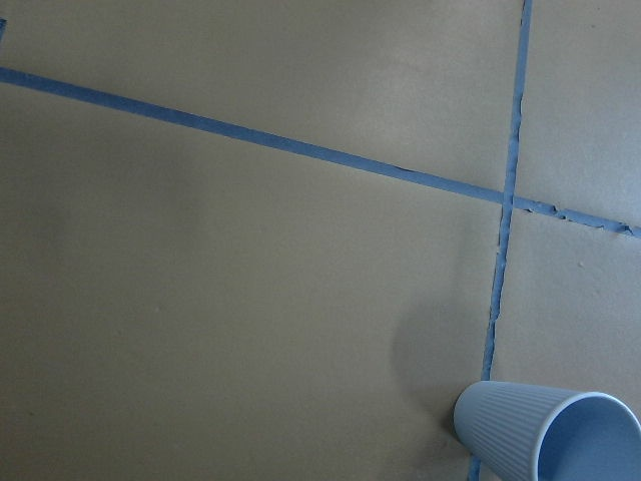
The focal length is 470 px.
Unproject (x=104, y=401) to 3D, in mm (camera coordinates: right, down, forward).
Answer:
(-140, 102, 301)

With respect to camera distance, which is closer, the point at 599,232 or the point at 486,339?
the point at 486,339

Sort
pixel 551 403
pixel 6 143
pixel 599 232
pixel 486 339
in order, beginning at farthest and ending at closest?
pixel 599 232
pixel 486 339
pixel 6 143
pixel 551 403

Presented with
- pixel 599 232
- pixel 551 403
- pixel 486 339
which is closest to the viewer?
pixel 551 403

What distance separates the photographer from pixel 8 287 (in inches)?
11.52

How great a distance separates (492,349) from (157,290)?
262 millimetres

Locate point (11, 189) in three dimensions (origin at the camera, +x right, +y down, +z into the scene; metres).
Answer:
(-0.198, -0.034, 0.298)

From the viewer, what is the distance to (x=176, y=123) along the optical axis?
32.7cm

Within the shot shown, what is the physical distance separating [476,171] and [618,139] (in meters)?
0.16

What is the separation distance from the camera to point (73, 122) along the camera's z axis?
0.31 meters

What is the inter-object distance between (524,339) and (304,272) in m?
0.19

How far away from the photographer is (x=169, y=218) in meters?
0.32

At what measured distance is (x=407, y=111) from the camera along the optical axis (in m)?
0.38

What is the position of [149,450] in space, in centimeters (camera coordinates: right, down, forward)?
(-11.2, 13.6, 30.6)

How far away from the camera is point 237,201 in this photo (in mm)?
334

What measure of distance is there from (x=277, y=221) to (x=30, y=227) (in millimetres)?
161

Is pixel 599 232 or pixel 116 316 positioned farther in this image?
pixel 599 232

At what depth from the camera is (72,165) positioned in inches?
12.13

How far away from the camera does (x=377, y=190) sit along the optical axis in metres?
0.36

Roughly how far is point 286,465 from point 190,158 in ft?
0.74

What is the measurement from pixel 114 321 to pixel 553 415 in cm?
27.5

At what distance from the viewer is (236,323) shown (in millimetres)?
327
